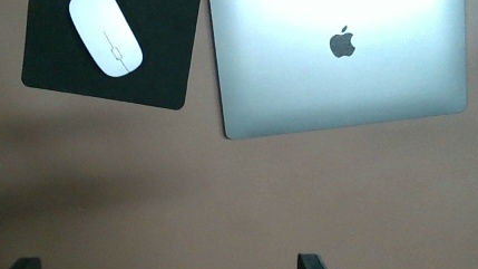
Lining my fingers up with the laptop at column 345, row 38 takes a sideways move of 18.7 cm right.
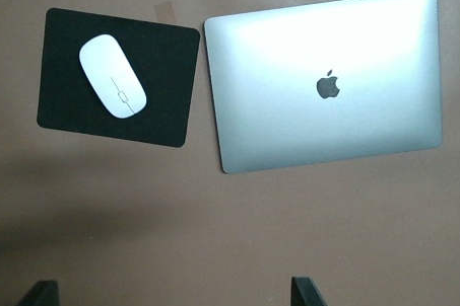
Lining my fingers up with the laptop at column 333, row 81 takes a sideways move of 18.5 cm right.
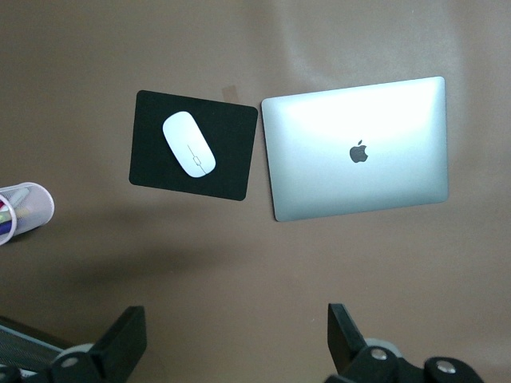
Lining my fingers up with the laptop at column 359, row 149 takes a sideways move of 18.1 cm right.
